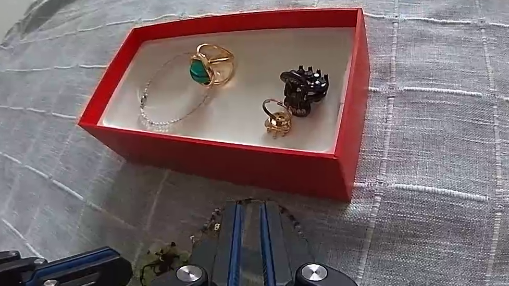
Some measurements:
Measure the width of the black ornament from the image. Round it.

Around 2 centimetres across.

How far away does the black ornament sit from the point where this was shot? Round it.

Estimated at 16 centimetres.

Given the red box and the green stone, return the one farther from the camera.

My answer is the green stone.

